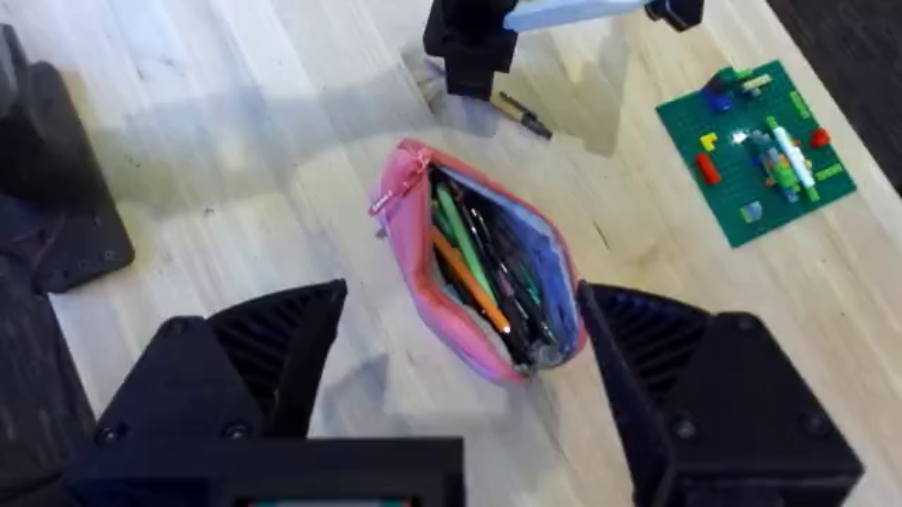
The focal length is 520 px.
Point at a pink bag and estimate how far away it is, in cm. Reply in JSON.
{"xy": [399, 197], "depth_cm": 39.9}
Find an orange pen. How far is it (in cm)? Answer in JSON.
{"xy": [453, 258], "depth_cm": 42.2}
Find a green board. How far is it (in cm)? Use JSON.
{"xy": [694, 120], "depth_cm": 52.6}
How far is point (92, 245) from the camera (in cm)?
42.5
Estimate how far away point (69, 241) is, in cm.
42.3
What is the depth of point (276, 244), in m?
0.45
